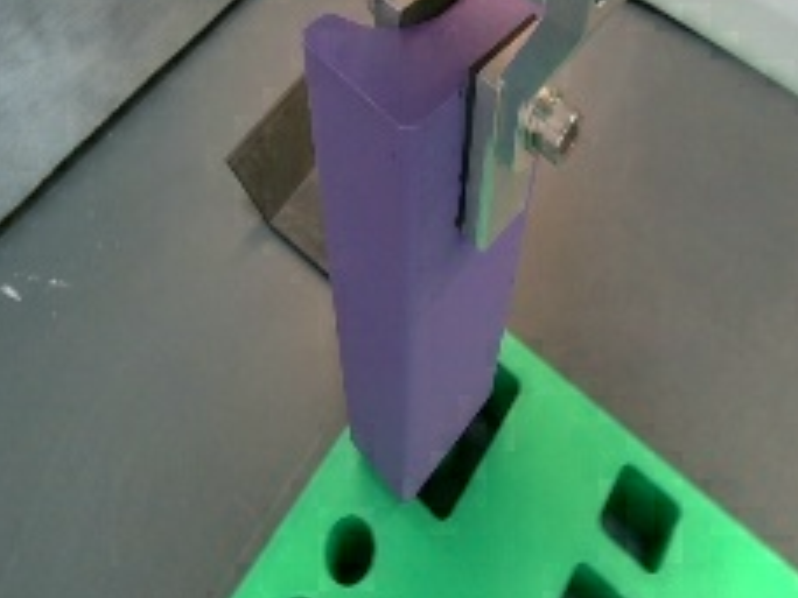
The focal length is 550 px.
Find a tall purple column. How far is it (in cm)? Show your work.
Location: (421, 312)
Edge pixels: (397, 491), (419, 26)
Span in pixels = √((419 − 397)² + (491 − 26)²) = 466 px
Physical span ≈ 14.1 cm
Distance from the camera = focal length × physical span ÷ span in pixels = 550 × 14.1 ÷ 466 = 16.6 cm
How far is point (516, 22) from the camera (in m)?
0.133
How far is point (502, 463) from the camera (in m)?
0.241
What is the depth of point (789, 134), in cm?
37.1
